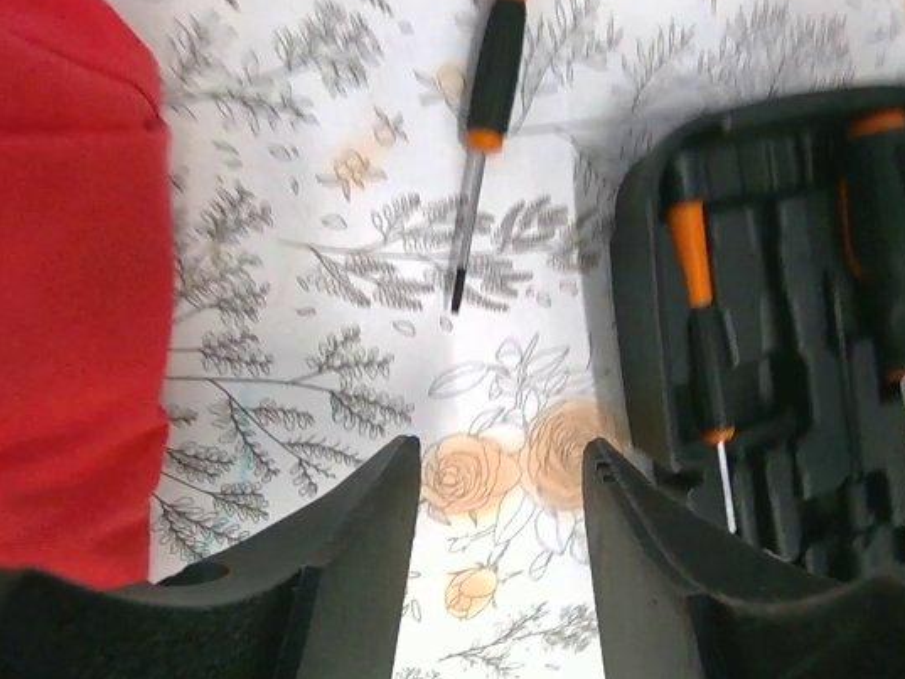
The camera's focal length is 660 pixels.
Query: Lateral offset direction of the tool case at (x=819, y=450) relative to the TCP: left or right?
Result: Right
Query: Moving forward 0.8in along where it's aimed, does the hand stay short of the tool case at (x=819, y=450)? Return a boolean.
Result: True
Query: Left or right: which way must the jaws travel to line up with the red cloth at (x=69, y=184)?
Result: Left
Query: Robot, how far forward along the gripper's pointing direction is the red cloth from your fingertips?
Result: 1.5in
Query: How much farther forward along the tool axis is the screwdriver at (x=504, y=29) than the fingertips?
Result: 4.8in
